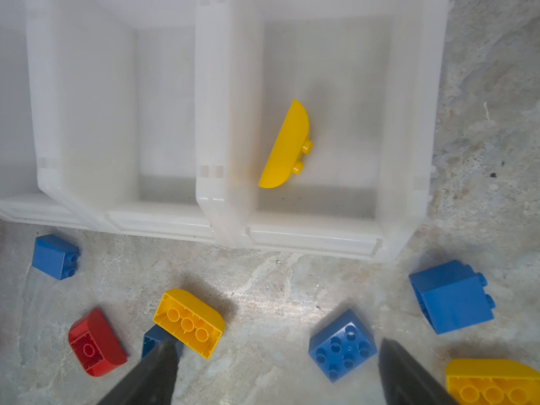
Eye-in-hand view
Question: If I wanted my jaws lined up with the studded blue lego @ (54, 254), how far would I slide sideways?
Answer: Left by 237 mm.

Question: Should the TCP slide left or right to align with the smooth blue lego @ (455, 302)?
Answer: Right.

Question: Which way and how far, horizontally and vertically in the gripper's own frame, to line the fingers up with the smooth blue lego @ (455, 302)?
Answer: Right by 121 mm, down by 50 mm.

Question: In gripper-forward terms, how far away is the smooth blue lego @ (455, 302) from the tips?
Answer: 74 mm.

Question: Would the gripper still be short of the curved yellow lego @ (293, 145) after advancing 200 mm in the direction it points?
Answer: No.

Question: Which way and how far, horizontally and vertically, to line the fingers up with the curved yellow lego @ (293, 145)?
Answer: Right by 5 mm, up by 42 mm.

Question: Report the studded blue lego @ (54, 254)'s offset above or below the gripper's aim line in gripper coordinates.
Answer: Down by 71 mm.

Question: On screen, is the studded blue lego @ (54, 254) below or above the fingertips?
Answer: Above.

